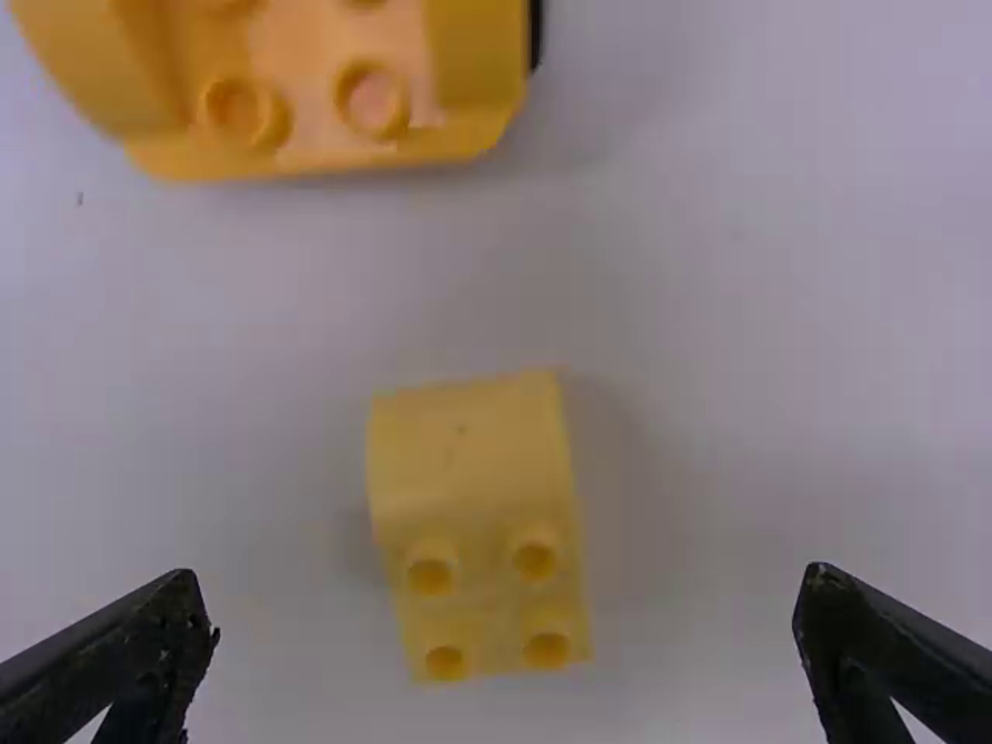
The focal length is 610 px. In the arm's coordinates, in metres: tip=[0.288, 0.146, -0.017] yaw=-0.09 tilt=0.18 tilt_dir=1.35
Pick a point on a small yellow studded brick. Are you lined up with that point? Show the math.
Small yellow studded brick: pixel (478, 521)
Where the gripper would land: (502, 602)
Offset right in the picture ≈ -0.003 m
Offset up in the picture ≈ 0.015 m
Picture right, in the arm's axes = (cos(yaw), sin(yaw)) = (cos(-0.09), sin(-0.09)) = (0.996, -0.090)
Picture up, in the arm's axes = (-sin(yaw), cos(yaw)) = (0.090, 0.996)
Move = offset right × picture right + offset up × picture up = -0.003 × (0.996, -0.090) + 0.015 × (0.090, 0.996) = (-0.002, 0.015) m
New position = tip + move = (0.288, 0.146) + (-0.002, 0.015) = (0.286, 0.161) m
Distance to move = √((-0.002)² + 0.015²) = 0.015 m
Lined up (within 0.02 m)? 0.015 < 0.02, so yes
